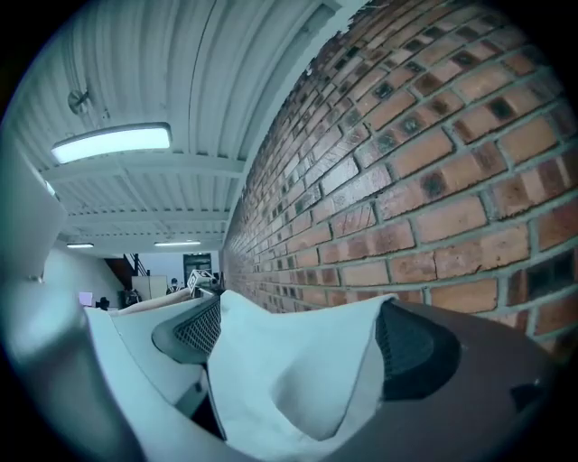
how far past the point at (378, 278) is the point at (218, 211), depth-wise
Roughly is fine.
Answer:
Looks like 241 centimetres.
Of the point at (262, 232) and the point at (334, 247), which one is farther from the camera?
Answer:
I'd go with the point at (262, 232).
How far away from the viewer does the point at (337, 265) sit? Roughly is fine.
Answer:
Roughly 32 centimetres.
distance from camera to the point at (401, 241)? Roughly is fine.
Answer:
About 20 centimetres.
Tell me the distance from the viewpoint to the point at (259, 235). Roughly is fine.
Answer:
About 85 centimetres.
Now find how far the point at (378, 278) is from the point at (259, 235). Roughly is fine.
Answer:
Best guess: 72 centimetres.
How far are the point at (337, 265) and the point at (262, 232) from each other? Roughly is fine.
Answer:
Around 56 centimetres, point to point.
Estimate, in the real 3D scene, the distance from the point at (401, 241) to the point at (334, 247). Roughly is fine.
Answer:
Close to 16 centimetres.
